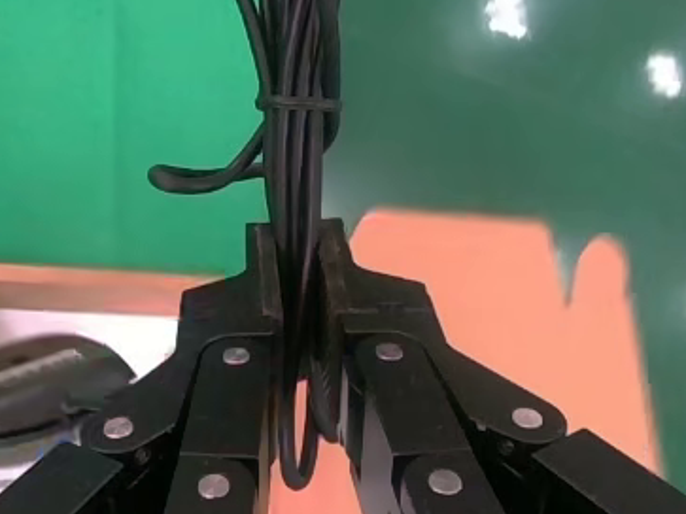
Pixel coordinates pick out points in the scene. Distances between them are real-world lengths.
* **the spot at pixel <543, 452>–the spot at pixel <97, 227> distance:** 0.323 m
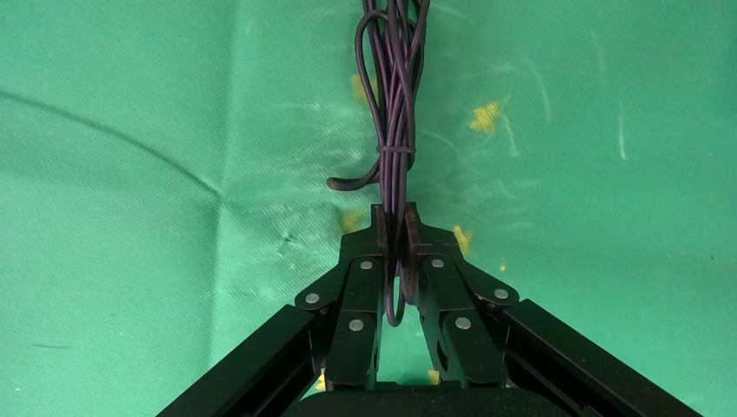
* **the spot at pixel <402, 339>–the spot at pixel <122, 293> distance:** 0.131 m
